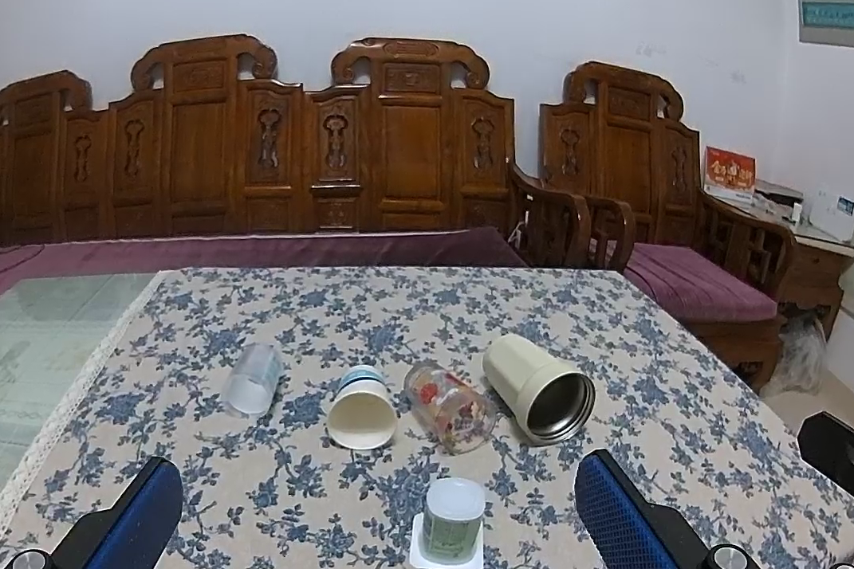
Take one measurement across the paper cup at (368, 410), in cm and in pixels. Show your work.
True span ≈ 6.8 cm
Edges: (333, 398), (397, 420)
Span in pixels = √((397 − 333)² + (420 − 398)²) = 68 px
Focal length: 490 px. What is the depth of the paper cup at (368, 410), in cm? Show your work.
Distance from the camera = focal length × true span / span in pixels = 490 × 6.8 / 68 = 49.0 cm
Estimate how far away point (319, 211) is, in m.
1.570
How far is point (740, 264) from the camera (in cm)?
136.4
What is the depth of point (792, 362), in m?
1.378
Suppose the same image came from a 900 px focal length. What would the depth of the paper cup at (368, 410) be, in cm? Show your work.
Distance from the camera = focal length × true span / span in pixels = 900 × 6.8 / 68 = 90.0 cm
